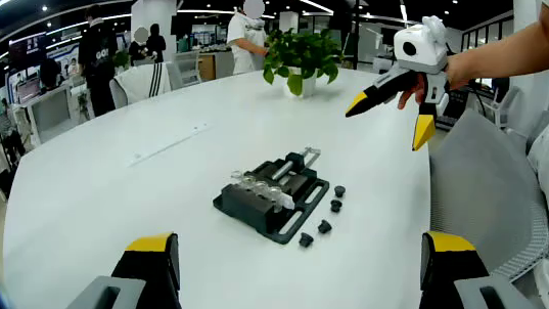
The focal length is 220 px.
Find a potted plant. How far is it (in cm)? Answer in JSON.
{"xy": [301, 58], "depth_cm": 77.4}
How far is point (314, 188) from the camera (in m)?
0.361
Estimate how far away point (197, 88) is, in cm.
107.4
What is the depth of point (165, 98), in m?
0.903
